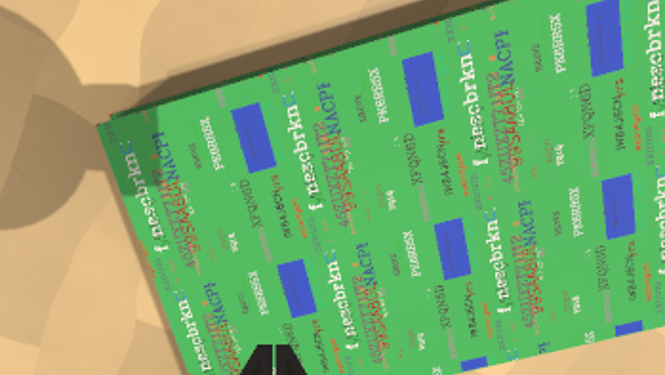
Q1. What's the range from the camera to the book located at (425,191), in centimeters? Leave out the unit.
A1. 22.5

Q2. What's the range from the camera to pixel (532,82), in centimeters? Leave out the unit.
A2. 22.0

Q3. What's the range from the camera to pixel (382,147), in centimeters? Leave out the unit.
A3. 22.0

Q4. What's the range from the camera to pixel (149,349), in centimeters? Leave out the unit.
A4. 25.3

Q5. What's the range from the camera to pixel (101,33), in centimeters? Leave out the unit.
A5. 22.3

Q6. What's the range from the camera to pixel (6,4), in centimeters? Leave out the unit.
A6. 21.7

